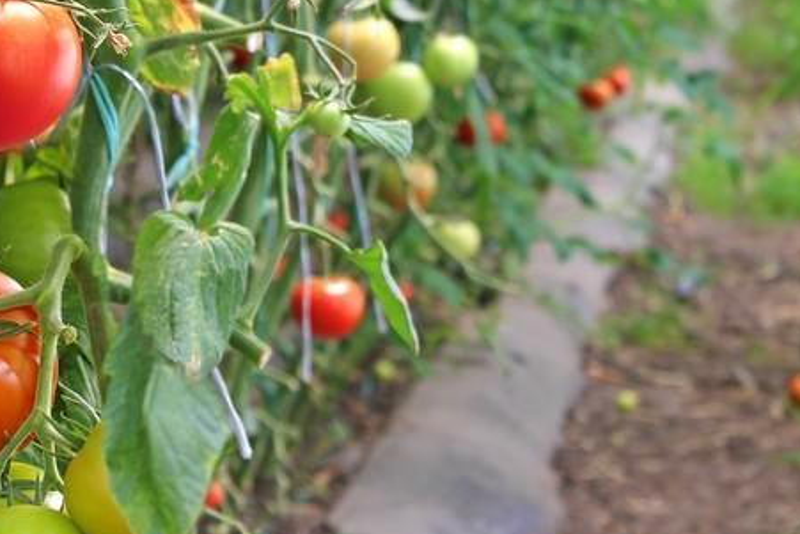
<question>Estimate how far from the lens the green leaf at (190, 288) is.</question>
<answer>90.9 centimeters</answer>
